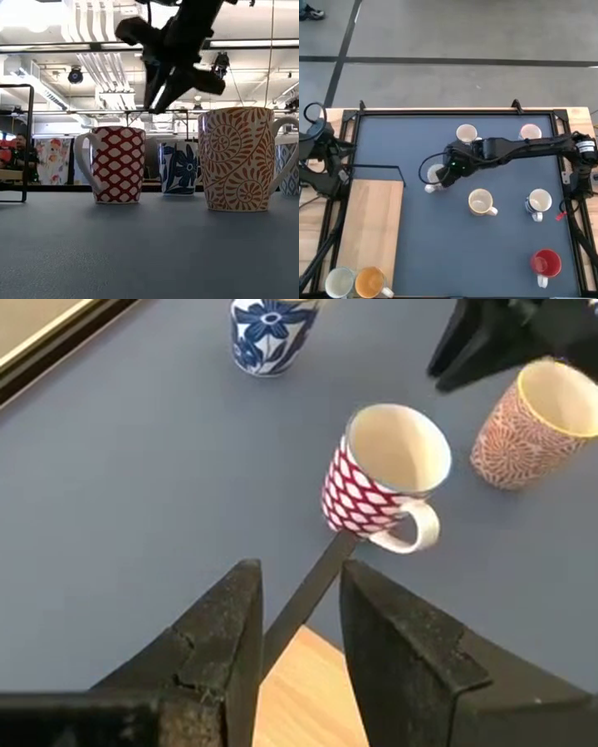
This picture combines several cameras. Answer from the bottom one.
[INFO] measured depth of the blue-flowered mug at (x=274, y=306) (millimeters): 469
